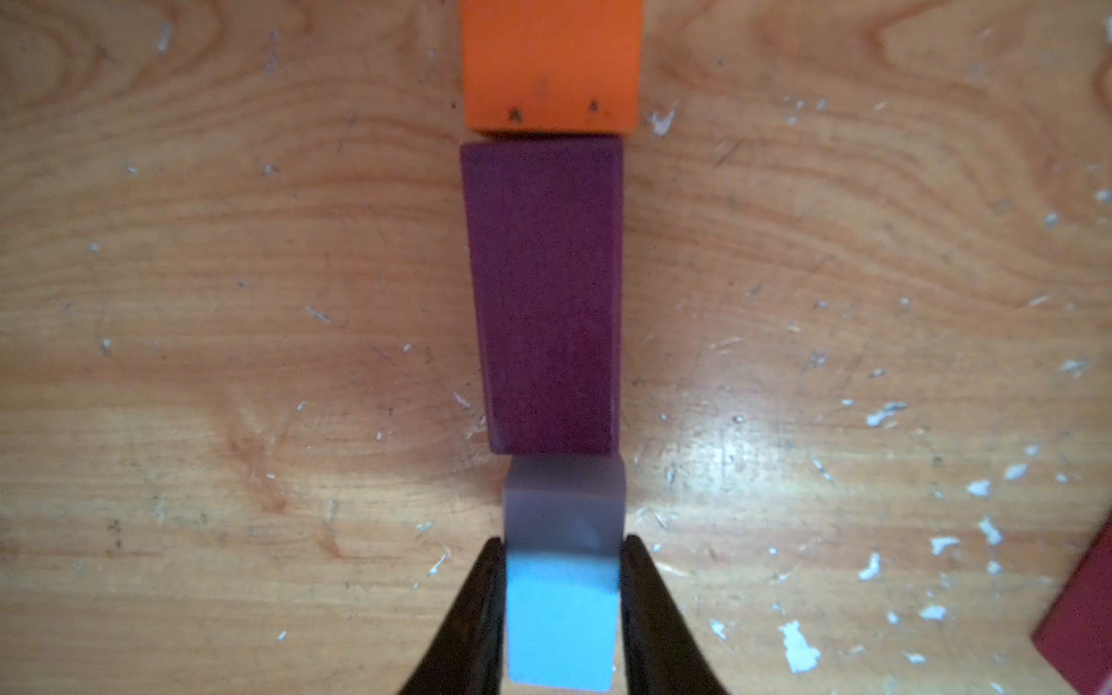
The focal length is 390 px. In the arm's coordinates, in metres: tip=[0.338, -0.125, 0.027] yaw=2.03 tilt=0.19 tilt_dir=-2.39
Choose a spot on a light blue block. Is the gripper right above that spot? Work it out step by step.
Light blue block: pixel (562, 587)
Where the gripper would land: (563, 555)
Offset right in the image ≈ 0.000 m
Offset up in the image ≈ 0.000 m
Image right, in the arm's axes = (cos(yaw), sin(yaw)) = (cos(2.03), sin(2.03)) = (-0.443, 0.896)
Image up, in the arm's axes = (-sin(yaw), cos(yaw)) = (-0.896, -0.443)
Move = offset right × image right + offset up × image up = 0.000 × (-0.443, 0.896) + 0.000 × (-0.896, -0.443) = (0.000, 0.000) m
Target = tip + move = (0.338, -0.125) + (0.000, 0.000) = (0.338, -0.125) m
Distance to move = √(0.000² + 0.000²) = 0.000 m
Lined up (within 0.02 m)? 0.000 < 0.02, so yes
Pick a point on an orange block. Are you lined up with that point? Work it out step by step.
Orange block: pixel (550, 54)
Where the gripper would land: (563, 555)
Offset right in the image ≈ -0.001 m
Offset up in the image ≈ 0.099 m
Image right, in the arm's axes = (cos(yaw), sin(yaw)) = (cos(2.03), sin(2.03)) = (-0.443, 0.896)
Image up, in the arm's axes = (-sin(yaw), cos(yaw)) = (-0.896, -0.443)
Move = offset right × image right + offset up × image up = -0.001 × (-0.443, 0.896) + 0.099 × (-0.896, -0.443) = (-0.088, -0.045) m
Target = tip + move = (0.338, -0.125) + (-0.088, -0.045) = (0.250, -0.170) m
Distance to move = √((-0.088)² + (-0.045)²) = 0.099 m
Lined up (within 0.02 m)? 0.099 ≥ 0.02, so no
